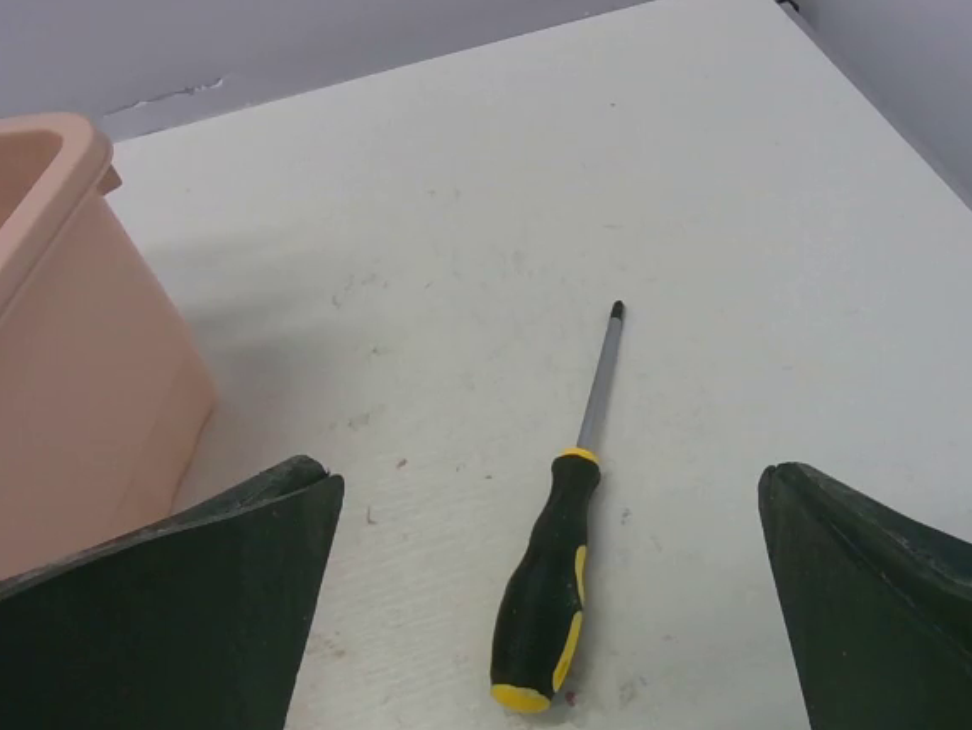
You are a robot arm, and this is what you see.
### How far in the gripper's pointing direction does the screwdriver at column 541, row 603 lie beyond the fingertips? A rough figure will do.
about 3 centimetres

